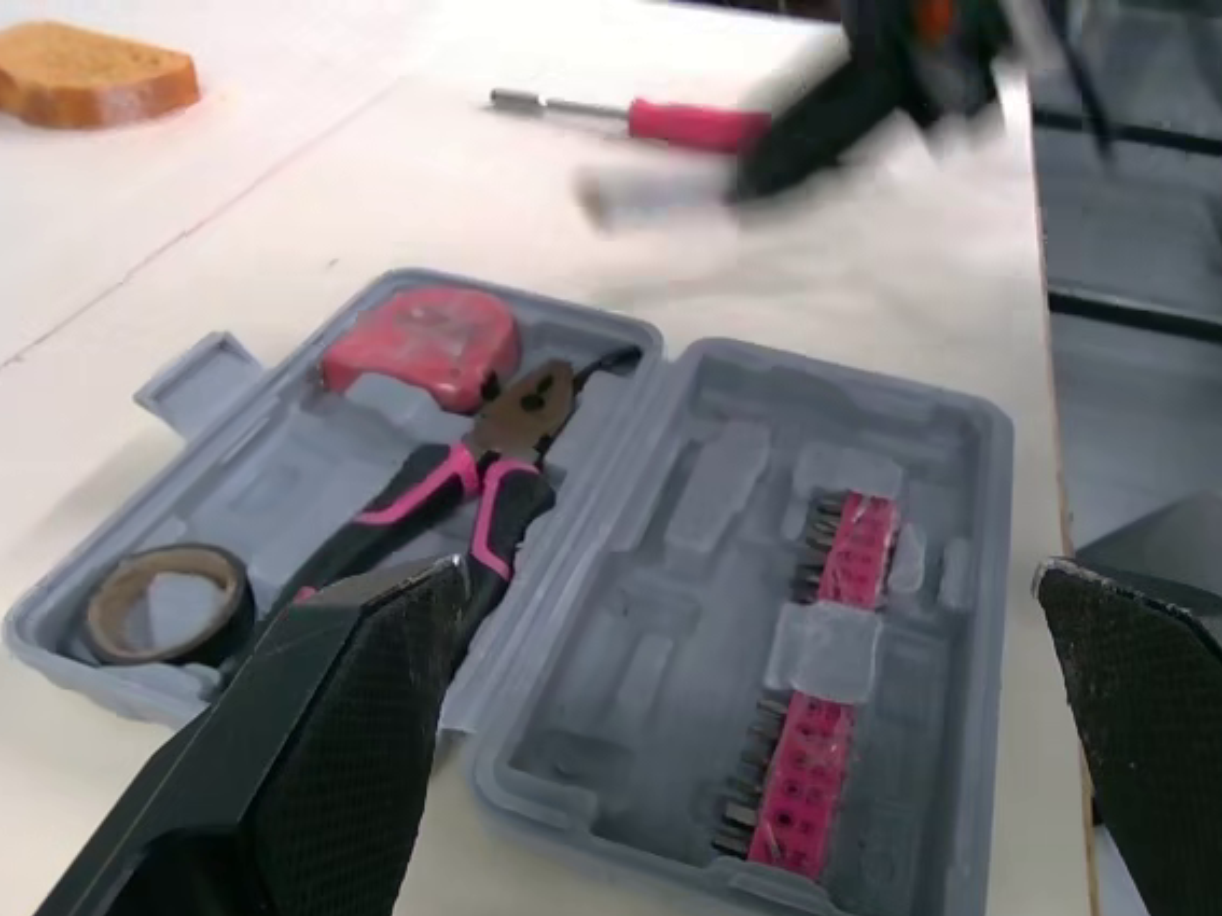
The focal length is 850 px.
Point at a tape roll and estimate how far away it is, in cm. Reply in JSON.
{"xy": [123, 587], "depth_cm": 22.9}
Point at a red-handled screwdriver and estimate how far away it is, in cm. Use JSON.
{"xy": [679, 128], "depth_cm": 47.6}
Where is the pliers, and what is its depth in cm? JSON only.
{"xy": [492, 464], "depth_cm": 26.7}
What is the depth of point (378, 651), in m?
0.076
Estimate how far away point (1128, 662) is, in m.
0.085
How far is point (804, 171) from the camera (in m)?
0.310
